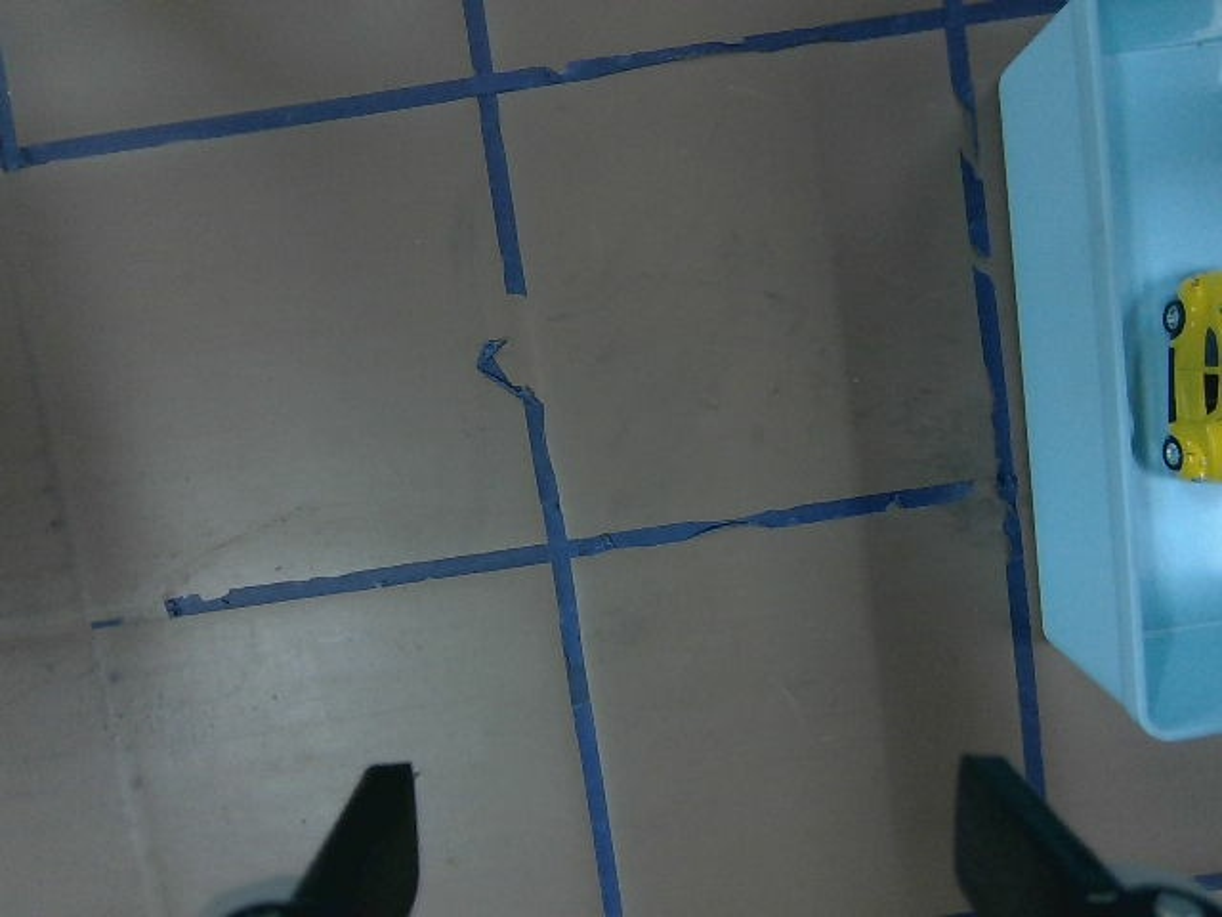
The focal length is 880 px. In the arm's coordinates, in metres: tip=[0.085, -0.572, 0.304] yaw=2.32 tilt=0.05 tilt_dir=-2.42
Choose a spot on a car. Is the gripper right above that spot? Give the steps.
Car: pixel (1186, 457)
Spot straight below the gripper: (639, 546)
Offset right in the image: about 0.274 m
Offset up in the image: about 0.044 m
Image right, in the arm's axes = (cos(yaw), sin(yaw)) = (cos(2.32), sin(2.32)) = (-0.681, 0.732)
Image up, in the arm's axes = (-sin(yaw), cos(yaw)) = (-0.732, -0.681)
Move = offset right * image right + offset up * image up = 0.274 * (-0.681, 0.732) + 0.044 * (-0.732, -0.681) = (-0.219, 0.171) m
Target = tip + move = (0.085, -0.572) + (-0.219, 0.171) = (-0.134, -0.401) m
Length of the move = sqrt((-0.219)^2 + 0.171^2) = 0.278 m
Lined up (within 0.02 m)? 0.278 >= 0.02, so no
